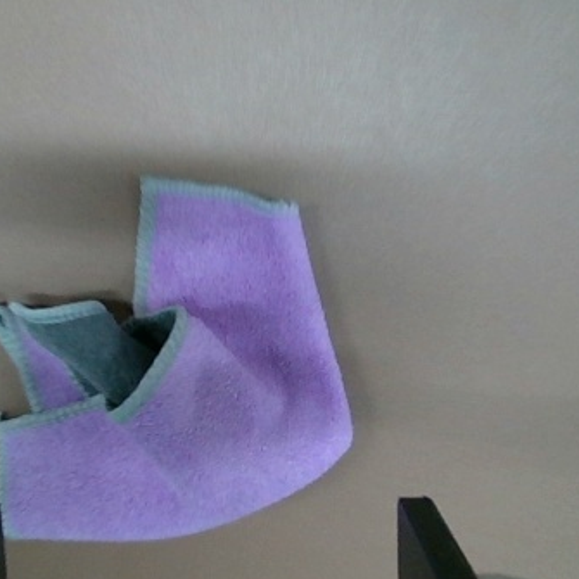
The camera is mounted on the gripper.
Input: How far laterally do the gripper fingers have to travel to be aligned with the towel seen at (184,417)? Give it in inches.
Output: Roughly 0.5 in left.
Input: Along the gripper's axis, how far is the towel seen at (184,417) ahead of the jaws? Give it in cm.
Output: 10.1 cm in the pointing direction.
